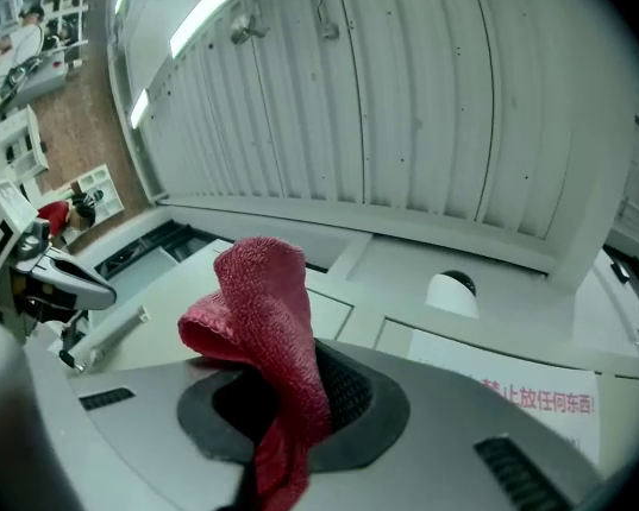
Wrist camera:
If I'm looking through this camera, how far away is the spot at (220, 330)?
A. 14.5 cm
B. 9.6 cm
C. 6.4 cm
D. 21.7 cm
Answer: C
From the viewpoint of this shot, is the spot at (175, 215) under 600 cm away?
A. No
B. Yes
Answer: B
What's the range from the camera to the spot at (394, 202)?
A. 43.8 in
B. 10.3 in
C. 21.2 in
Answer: A
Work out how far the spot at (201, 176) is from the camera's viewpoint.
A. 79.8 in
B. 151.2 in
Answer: A
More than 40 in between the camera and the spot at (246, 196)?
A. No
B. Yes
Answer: B
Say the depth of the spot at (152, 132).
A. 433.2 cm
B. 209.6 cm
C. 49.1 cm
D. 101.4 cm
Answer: B
